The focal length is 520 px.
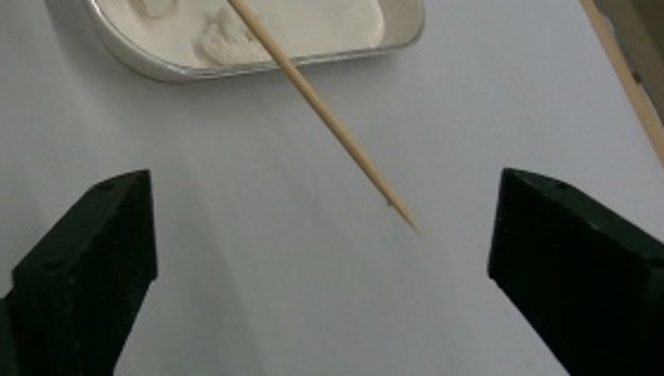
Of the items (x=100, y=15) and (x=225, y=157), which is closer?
(x=100, y=15)

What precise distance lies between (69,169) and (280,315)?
75 mm

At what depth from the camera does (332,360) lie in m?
0.17

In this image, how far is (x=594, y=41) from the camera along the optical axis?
39.7cm

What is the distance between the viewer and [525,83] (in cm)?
30.6

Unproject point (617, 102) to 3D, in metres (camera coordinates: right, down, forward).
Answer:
(0.201, -0.061, 0.383)

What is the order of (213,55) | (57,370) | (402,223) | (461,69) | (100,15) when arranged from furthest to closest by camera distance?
(461,69) → (402,223) → (213,55) → (100,15) → (57,370)

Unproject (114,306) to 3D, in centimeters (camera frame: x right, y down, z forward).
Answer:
(-3.2, 1.7, 7.4)

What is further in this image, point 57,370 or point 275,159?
point 275,159

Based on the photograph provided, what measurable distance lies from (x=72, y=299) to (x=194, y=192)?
0.09 meters

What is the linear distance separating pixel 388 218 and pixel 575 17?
27.9 cm

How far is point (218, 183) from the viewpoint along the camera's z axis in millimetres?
159

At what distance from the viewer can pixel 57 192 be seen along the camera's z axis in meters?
0.13

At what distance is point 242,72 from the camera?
6.12 inches

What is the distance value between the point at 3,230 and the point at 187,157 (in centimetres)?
5.6

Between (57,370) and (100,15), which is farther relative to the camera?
(100,15)

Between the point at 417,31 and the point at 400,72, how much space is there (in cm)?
2.2

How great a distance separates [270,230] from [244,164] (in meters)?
0.02

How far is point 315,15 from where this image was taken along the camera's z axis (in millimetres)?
209

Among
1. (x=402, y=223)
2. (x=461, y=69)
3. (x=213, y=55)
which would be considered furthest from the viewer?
(x=461, y=69)

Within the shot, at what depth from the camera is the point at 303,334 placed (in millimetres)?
161

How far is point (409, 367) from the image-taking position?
0.603 ft

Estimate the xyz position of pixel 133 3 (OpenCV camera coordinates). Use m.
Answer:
(-0.064, -0.059, 0.157)
